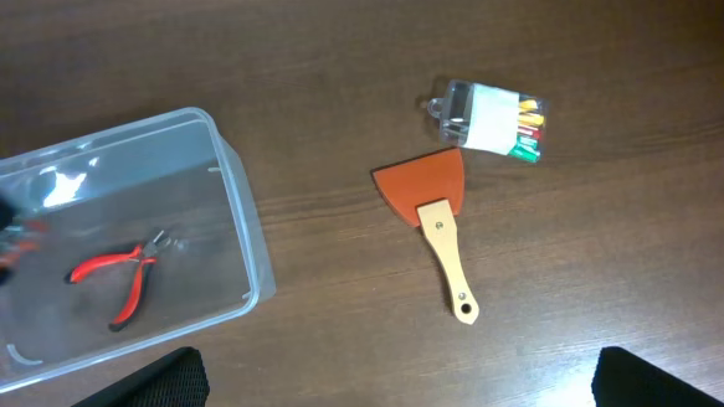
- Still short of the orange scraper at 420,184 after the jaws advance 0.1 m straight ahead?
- yes
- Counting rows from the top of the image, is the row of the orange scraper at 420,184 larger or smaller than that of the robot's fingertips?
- The row number is smaller for the orange scraper at 420,184.
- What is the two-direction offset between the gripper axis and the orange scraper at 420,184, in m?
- Go 0.026 m right and 0.074 m down.
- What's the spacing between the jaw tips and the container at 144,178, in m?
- I'd put it at 0.442 m.
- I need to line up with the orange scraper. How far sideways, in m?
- It's 0.026 m right.
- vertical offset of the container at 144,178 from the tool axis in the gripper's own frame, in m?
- You'd move 0.067 m down.
